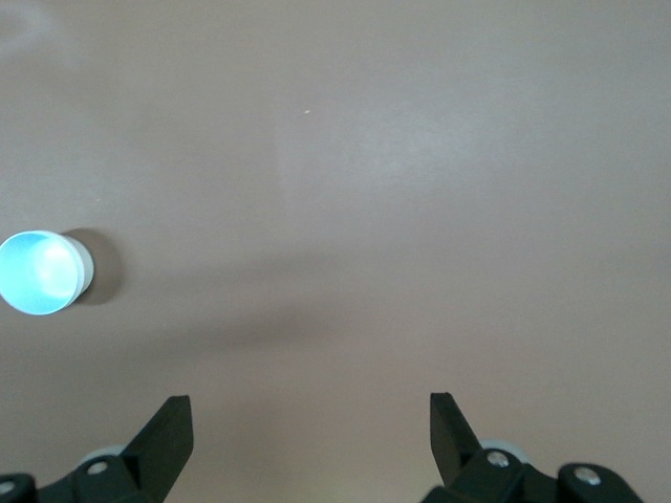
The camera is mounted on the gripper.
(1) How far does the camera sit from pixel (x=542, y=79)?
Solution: 0.584m
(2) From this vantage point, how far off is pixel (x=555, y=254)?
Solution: 0.620m
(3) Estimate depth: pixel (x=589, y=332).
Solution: 0.636m
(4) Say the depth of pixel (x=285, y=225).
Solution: 0.621m
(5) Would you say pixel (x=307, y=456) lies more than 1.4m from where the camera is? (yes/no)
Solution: no
